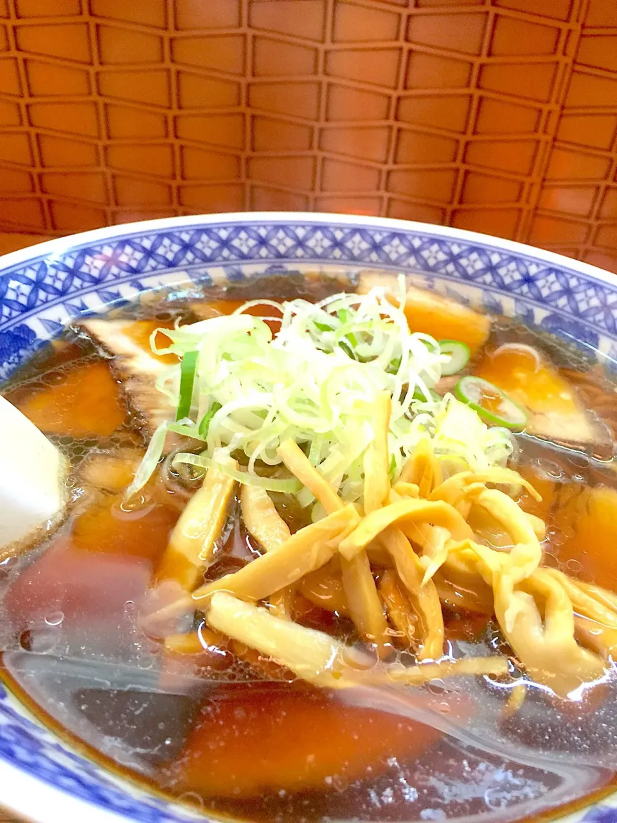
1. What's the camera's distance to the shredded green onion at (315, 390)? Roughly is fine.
20 cm
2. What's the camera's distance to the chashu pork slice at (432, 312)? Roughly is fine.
27 cm
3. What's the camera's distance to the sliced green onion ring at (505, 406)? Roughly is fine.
23 cm
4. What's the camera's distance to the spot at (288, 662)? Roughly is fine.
17 cm
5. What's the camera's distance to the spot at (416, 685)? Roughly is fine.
17 cm
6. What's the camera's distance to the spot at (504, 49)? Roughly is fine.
29 cm
